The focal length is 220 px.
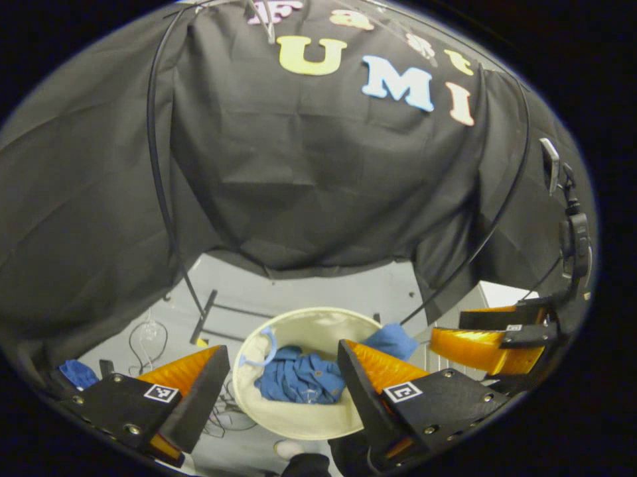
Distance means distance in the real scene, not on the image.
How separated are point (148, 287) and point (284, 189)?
2.721 ft

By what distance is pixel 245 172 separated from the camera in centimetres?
76.6

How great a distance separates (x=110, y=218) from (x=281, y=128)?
2.465 feet

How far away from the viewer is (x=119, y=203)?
1.707 ft

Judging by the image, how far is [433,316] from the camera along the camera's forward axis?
1123 millimetres

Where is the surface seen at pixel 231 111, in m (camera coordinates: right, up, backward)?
(-0.289, 0.532, -0.593)

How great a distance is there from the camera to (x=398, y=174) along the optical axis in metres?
0.81

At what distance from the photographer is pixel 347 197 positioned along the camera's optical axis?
0.88 m

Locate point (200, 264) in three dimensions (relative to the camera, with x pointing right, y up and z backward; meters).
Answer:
(-0.650, -0.167, -1.033)

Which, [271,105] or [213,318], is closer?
[271,105]

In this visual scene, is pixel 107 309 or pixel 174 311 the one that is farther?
pixel 174 311

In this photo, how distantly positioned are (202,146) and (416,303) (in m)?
1.43

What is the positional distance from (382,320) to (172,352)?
103.0cm

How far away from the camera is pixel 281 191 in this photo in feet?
2.76

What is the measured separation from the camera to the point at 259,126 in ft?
2.13

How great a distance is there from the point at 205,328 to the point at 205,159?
0.84m

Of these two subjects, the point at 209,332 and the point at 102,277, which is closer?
the point at 102,277

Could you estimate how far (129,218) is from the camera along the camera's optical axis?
23.09 inches

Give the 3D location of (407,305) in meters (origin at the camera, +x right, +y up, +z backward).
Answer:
(0.537, -0.431, -1.110)

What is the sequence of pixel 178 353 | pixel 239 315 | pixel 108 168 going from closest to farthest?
pixel 108 168 → pixel 178 353 → pixel 239 315

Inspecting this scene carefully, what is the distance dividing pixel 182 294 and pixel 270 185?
0.75 m

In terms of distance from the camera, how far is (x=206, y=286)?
936mm

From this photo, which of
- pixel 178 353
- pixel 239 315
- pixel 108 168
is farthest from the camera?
pixel 239 315
